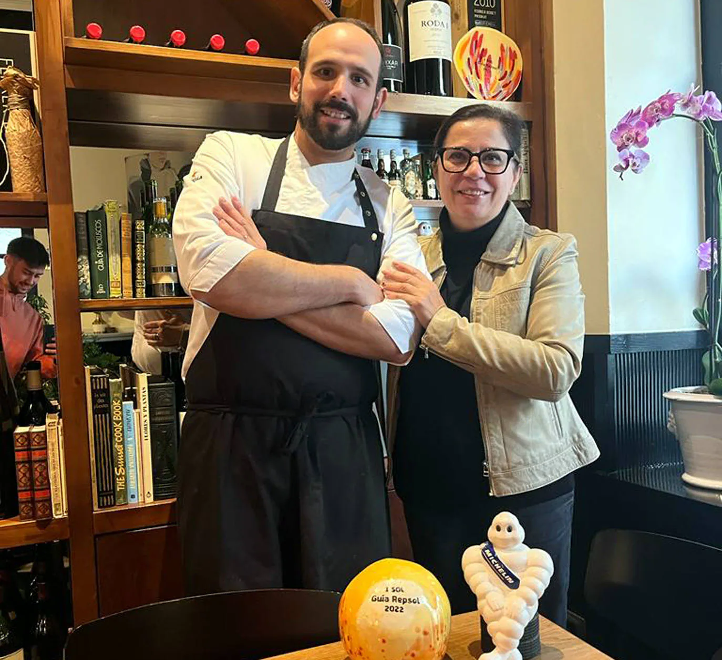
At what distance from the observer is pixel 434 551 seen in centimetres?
146

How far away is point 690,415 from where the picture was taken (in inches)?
66.1

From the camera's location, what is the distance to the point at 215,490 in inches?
51.3

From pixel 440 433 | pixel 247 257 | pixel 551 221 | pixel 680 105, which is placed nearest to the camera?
pixel 247 257

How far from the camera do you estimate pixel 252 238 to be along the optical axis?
1270 mm

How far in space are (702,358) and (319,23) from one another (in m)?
1.33

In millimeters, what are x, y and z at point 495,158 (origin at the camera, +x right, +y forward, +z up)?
(284, 1435, 363)

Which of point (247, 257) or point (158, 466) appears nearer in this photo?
point (247, 257)

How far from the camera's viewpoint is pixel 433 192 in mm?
2029

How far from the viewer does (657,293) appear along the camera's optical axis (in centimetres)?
197

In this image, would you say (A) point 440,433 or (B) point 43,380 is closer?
(A) point 440,433

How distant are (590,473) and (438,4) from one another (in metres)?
1.40

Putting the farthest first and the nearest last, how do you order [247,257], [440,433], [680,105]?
[680,105] > [440,433] > [247,257]

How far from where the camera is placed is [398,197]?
153cm

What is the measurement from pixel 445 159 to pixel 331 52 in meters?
0.33

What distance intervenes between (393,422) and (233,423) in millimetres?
388

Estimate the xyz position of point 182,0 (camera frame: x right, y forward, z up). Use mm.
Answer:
(-487, 1848, 899)

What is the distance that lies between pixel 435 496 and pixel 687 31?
1.56 metres

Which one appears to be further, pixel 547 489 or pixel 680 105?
pixel 680 105

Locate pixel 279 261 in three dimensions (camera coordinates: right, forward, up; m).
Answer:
(-0.15, 1.23, 0.12)

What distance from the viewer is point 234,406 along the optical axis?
1.31 metres

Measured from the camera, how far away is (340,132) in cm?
137

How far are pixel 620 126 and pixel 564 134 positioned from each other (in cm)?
31
